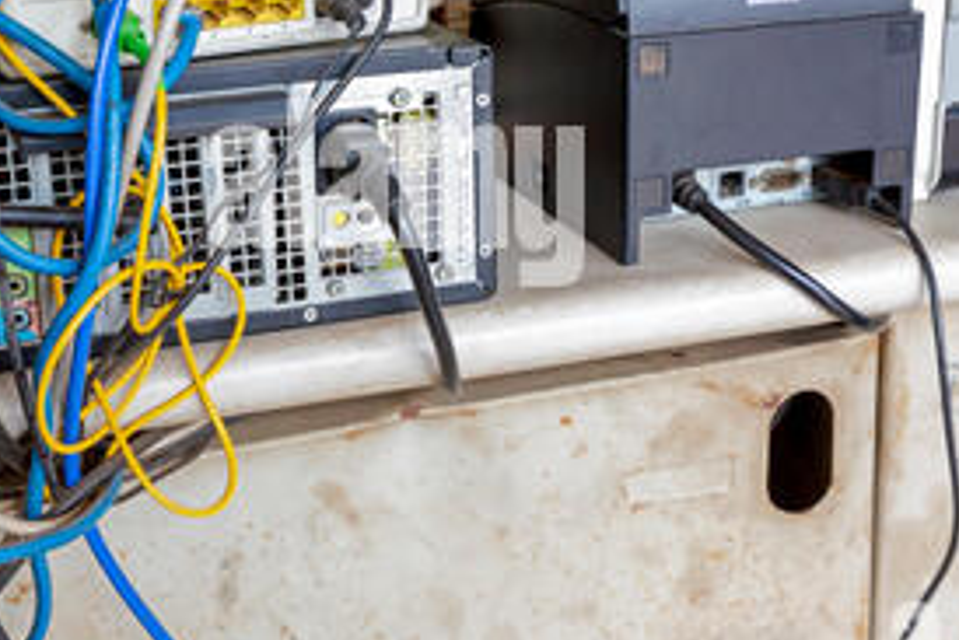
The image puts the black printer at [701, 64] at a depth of 31.0 inches.
